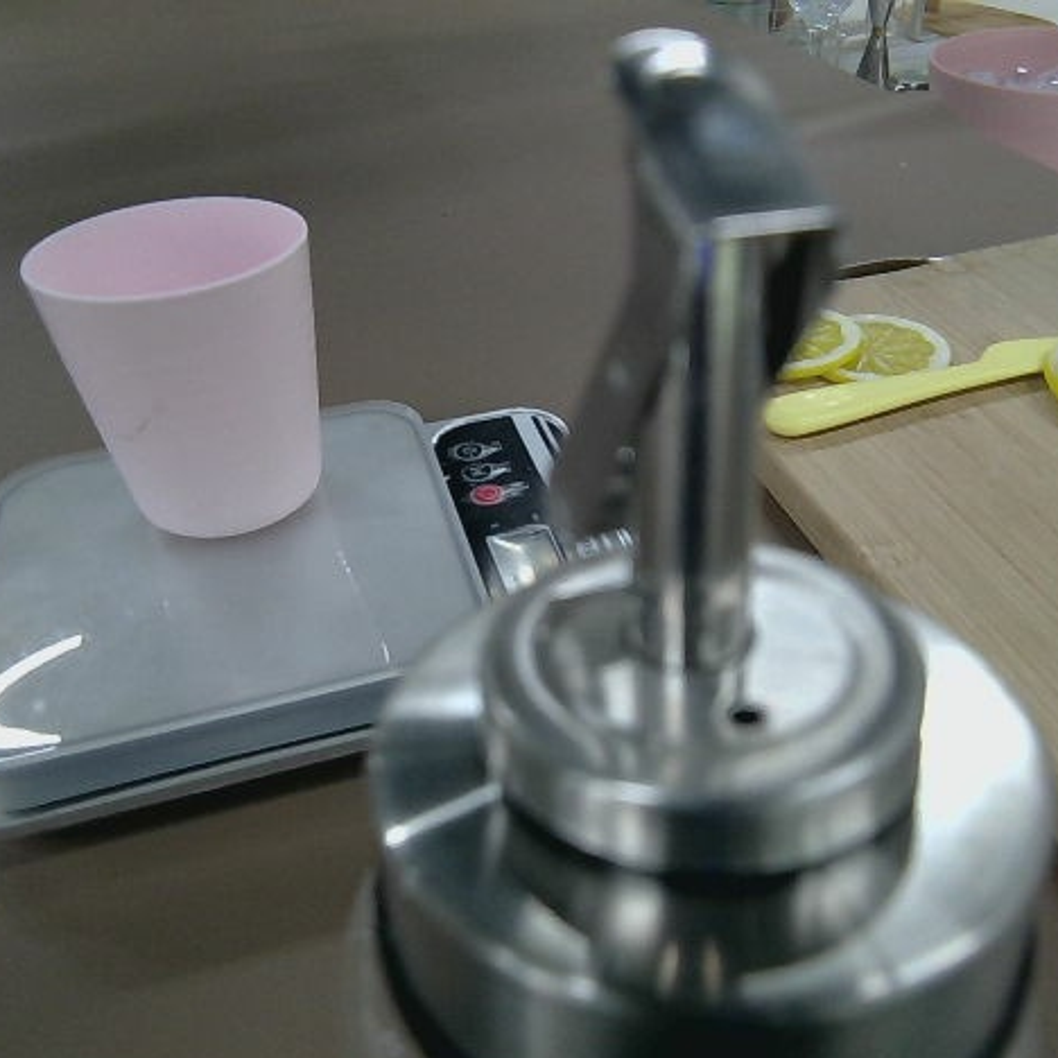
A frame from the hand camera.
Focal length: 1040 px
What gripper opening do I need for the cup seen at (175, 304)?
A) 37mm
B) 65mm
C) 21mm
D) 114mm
B) 65mm
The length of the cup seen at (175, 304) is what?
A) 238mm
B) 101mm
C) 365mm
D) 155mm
B) 101mm
